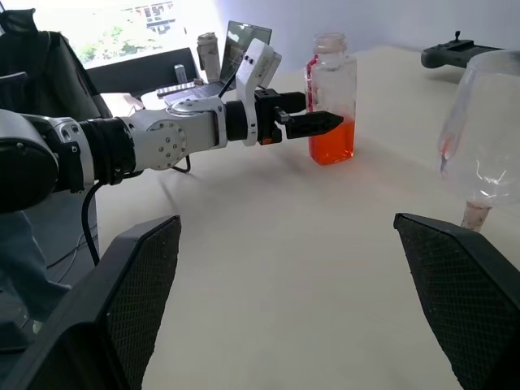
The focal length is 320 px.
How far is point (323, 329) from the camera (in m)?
0.238
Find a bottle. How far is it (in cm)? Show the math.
Location: (331, 77)
Edges: (330, 33), (330, 163)
Size in the image = 163 - 33 = 130 px
Actual size: about 15.2 cm
Depth = focal length * actual size / size in the image = 320 * 15.2 / 130 = 37.4 cm
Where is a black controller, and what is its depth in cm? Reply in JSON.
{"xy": [457, 52], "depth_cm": 53.8}
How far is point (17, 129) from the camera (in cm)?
24.9
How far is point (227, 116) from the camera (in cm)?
36.4
